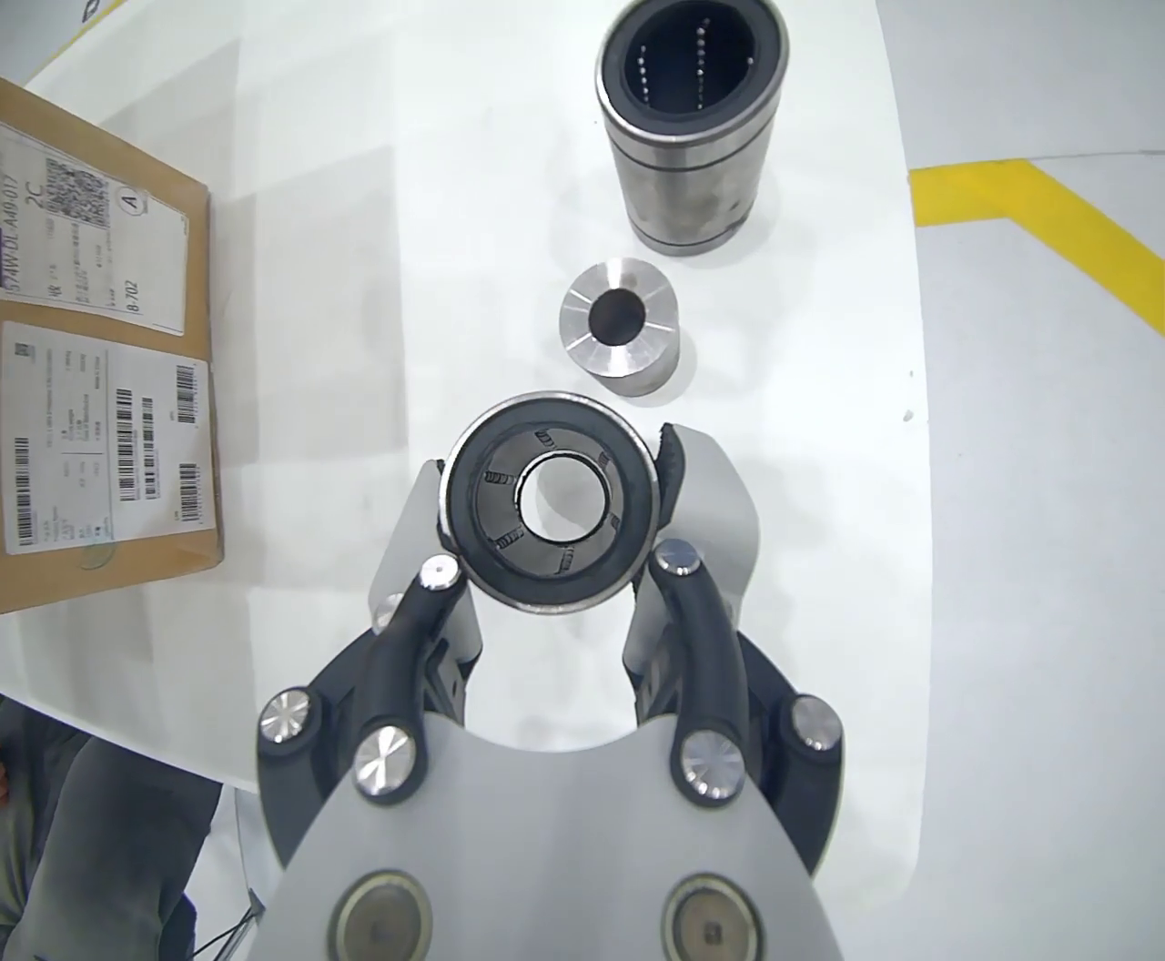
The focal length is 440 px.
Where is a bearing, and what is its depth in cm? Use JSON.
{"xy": [469, 501], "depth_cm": 10.0}
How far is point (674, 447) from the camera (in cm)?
10.4
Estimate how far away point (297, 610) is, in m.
0.24
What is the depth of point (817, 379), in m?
0.16
